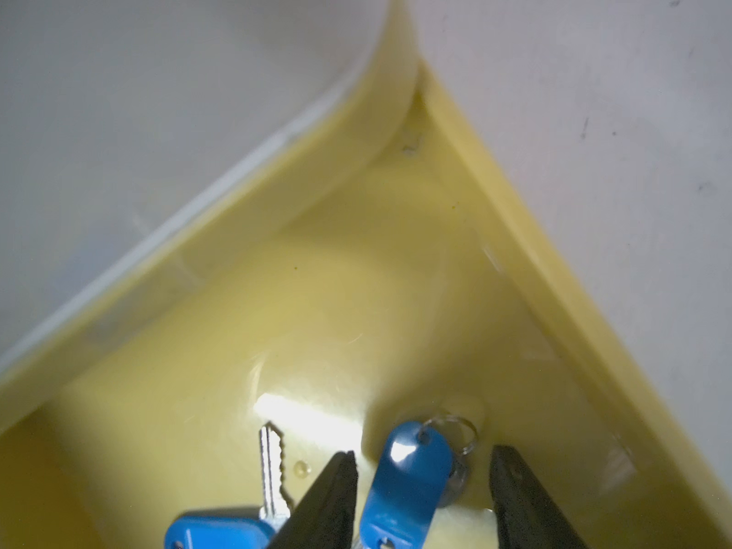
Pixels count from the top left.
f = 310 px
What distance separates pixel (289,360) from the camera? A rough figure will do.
0.11 m
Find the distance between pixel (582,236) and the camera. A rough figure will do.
0.09 m
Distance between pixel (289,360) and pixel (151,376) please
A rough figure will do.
0.06 m
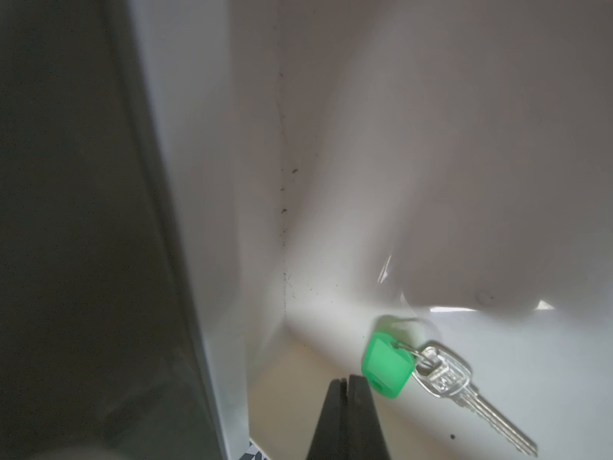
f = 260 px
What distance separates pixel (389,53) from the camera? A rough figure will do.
0.08 m
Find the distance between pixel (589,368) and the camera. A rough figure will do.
0.08 m
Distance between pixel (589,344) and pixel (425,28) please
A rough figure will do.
0.11 m
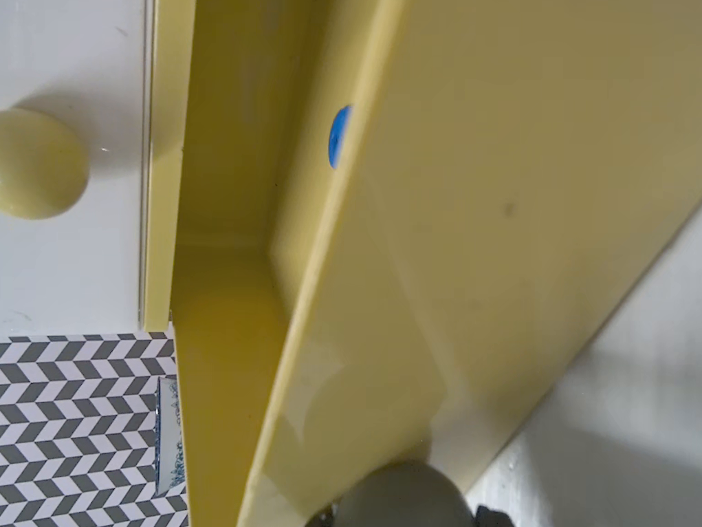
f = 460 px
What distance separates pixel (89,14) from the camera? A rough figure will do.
0.12 m
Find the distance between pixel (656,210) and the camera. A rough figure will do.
0.06 m
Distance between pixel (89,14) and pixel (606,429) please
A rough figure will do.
0.15 m
